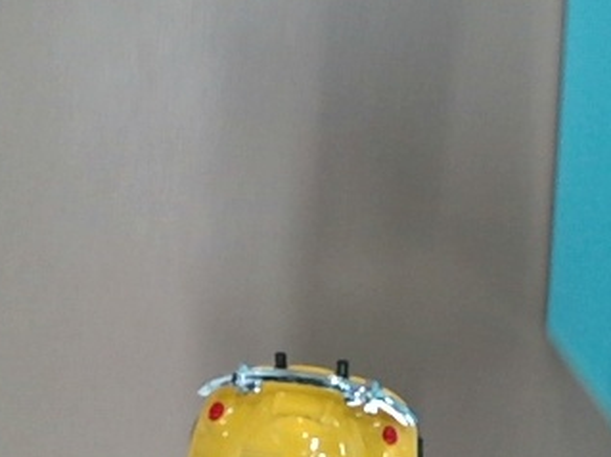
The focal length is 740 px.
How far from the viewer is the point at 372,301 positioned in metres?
0.30

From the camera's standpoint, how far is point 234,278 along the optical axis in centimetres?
29.6

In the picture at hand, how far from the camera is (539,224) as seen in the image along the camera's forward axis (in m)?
0.29

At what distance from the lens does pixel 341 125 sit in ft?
0.95

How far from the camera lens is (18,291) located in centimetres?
29.5

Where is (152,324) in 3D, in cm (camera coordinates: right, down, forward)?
(-6.1, 3.9, 29.8)

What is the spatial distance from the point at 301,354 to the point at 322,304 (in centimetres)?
2.2

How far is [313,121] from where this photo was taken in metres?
0.29

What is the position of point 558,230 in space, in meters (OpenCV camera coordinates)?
(0.100, 0.001, 0.289)

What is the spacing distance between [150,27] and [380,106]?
0.09m

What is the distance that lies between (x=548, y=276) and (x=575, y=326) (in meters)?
0.04

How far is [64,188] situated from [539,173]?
0.603 feet

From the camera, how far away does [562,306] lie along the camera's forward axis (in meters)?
0.28

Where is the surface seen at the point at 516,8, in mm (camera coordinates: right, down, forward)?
(79, -82, 283)

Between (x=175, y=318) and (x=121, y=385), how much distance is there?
3.6 cm

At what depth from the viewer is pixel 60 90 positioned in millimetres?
285

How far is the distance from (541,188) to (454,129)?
0.04 meters

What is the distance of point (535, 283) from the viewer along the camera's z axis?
11.74 inches
